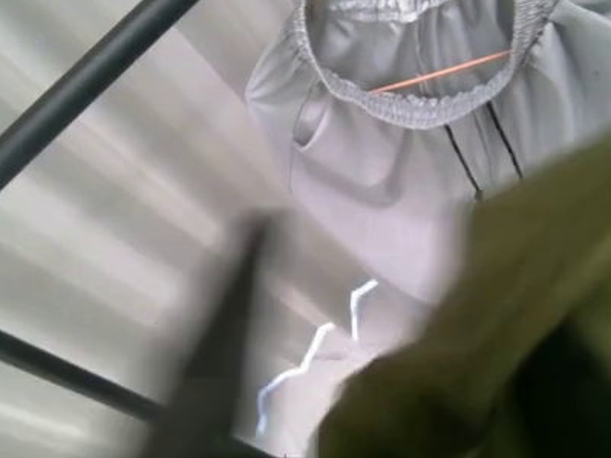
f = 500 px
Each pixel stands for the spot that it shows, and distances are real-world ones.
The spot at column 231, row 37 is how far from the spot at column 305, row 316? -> About 0.815 meters.
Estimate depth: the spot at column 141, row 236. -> About 1.120 meters.
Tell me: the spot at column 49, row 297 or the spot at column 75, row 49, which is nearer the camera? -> The spot at column 75, row 49.
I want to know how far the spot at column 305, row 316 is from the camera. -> About 1.477 meters.
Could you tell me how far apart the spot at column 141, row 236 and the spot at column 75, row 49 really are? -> About 0.409 meters.
